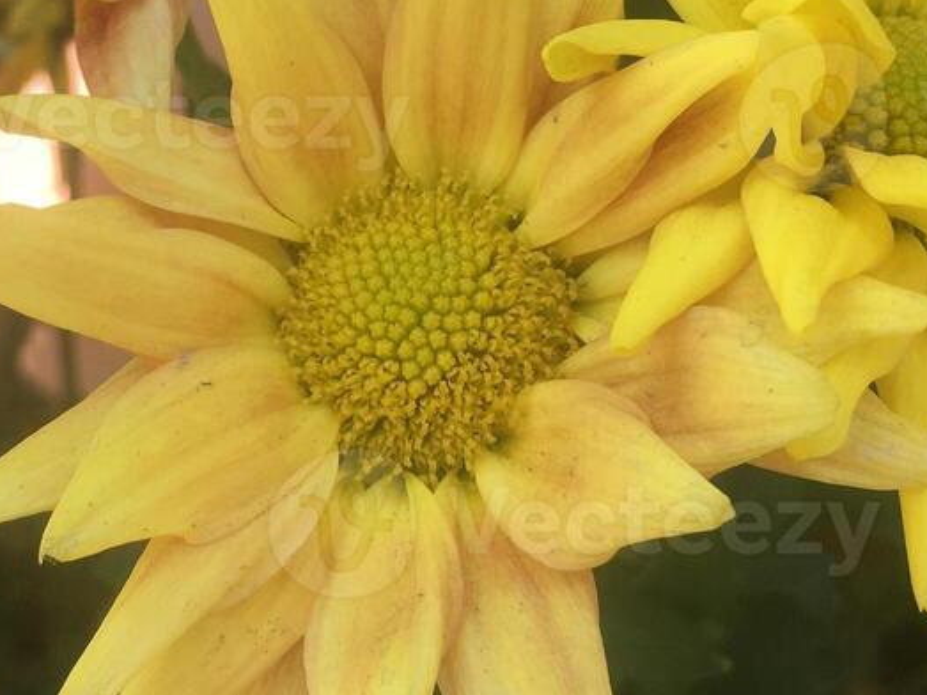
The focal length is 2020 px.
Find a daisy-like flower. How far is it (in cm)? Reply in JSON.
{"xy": [369, 357], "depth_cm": 13.2}
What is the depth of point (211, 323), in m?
0.130
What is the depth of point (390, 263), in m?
0.133
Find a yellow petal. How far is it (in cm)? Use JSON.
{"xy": [381, 628], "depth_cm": 12.3}
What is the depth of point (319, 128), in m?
0.131
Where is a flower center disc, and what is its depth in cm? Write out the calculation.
Pixel: (422, 323)
Opposite edges: (378, 468), (467, 187)
Apparent span = √((467 − 378)² + (468 − 187)²) = 295 px
Actual span ≈ 1.9 cm
Distance = focal length × actual span ÷ apparent span = 2020 × 1.9 ÷ 295 = 13.0 cm
